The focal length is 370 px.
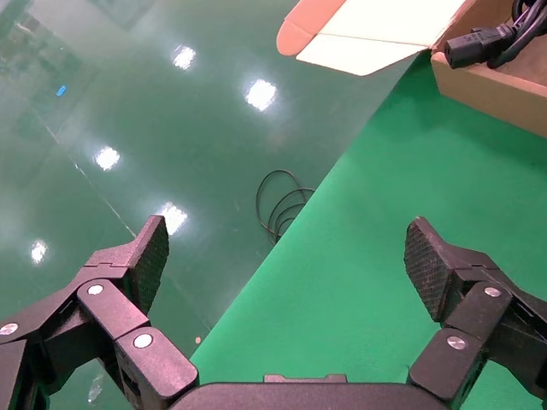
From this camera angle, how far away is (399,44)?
0.326 meters

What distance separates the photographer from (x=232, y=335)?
1.092ft

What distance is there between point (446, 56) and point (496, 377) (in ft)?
0.759

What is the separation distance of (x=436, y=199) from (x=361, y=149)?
0.082 m

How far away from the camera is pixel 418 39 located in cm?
31.5

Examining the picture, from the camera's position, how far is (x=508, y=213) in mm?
269

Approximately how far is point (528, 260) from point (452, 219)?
55 mm

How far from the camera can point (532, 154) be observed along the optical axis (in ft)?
0.903

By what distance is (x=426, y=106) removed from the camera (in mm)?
328

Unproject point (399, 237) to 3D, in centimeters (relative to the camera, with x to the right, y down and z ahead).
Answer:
(10.0, 2.6, 29.9)

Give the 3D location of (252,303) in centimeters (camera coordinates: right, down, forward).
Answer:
(-1.9, 8.9, 33.4)

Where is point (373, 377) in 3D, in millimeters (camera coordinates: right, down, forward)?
(72, 126, 270)

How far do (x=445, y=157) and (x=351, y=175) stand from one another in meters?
0.077

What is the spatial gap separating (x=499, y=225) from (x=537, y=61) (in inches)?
5.45

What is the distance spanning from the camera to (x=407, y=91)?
34.0 centimetres

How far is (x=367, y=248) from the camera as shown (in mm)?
307

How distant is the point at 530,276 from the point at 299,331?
170mm

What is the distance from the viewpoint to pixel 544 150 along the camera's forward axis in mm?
273
